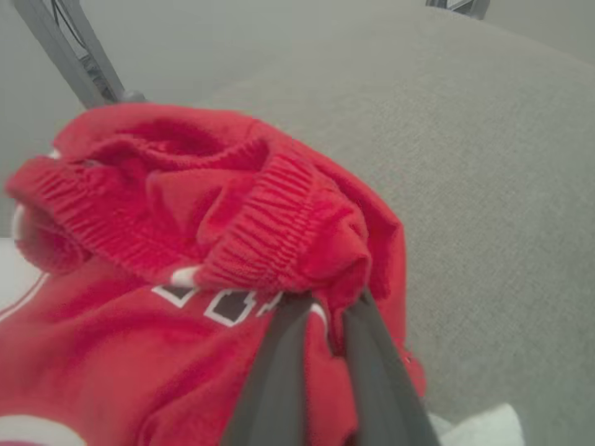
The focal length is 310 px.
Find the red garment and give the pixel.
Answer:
(183, 217)

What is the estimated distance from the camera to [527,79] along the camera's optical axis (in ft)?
0.967

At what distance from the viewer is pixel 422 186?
21.5 cm

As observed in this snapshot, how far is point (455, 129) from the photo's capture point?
25.0 centimetres

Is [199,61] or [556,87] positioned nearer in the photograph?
[556,87]

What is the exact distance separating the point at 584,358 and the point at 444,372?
85 millimetres

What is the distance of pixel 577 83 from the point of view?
0.290 meters

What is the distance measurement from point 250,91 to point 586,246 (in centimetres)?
30.7

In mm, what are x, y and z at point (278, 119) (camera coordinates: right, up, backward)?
(-17, 91, -269)

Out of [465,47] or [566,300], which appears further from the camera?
[465,47]

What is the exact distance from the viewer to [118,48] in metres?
0.478

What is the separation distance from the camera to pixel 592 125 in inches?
9.79

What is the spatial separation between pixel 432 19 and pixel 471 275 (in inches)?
15.60

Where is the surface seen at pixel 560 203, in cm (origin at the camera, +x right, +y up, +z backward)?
(19.3, 1.4, -20.3)

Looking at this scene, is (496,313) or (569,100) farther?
(569,100)

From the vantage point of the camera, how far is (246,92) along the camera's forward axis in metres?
0.305

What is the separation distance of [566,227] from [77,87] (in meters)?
0.617

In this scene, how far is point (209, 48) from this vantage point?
1.859ft
